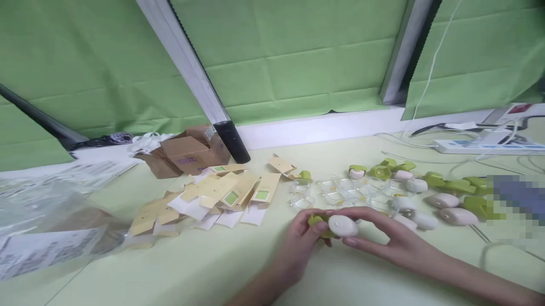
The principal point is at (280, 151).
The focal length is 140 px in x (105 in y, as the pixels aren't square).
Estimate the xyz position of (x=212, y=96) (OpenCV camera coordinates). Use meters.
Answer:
(-0.271, -0.291, 0.544)

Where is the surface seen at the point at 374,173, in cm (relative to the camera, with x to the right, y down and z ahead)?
(26.0, 8.2, 37.4)

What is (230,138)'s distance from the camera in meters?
0.48

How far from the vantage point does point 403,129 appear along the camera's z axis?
61.5cm

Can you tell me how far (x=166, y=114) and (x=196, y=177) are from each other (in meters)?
0.51

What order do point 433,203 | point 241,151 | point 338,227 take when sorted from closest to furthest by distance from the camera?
1. point 338,227
2. point 433,203
3. point 241,151

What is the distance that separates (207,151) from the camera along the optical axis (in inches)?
18.04

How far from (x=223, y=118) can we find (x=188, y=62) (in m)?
0.26

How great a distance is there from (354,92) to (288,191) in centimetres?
60.7

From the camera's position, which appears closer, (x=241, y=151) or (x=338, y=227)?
(x=338, y=227)

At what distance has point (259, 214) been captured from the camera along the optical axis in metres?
0.33

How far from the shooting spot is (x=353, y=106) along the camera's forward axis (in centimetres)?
59.9

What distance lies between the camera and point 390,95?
1.882 ft

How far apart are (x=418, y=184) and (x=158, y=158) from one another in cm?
77.6

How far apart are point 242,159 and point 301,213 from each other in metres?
0.37

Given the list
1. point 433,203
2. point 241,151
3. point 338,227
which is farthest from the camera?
point 241,151

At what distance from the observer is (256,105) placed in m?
0.61

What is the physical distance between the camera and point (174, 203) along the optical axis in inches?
12.98

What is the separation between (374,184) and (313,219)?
9.39 inches

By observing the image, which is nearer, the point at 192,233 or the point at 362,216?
the point at 362,216

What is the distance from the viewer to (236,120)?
0.65 metres

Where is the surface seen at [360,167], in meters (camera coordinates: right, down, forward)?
(0.225, 0.058, 0.383)
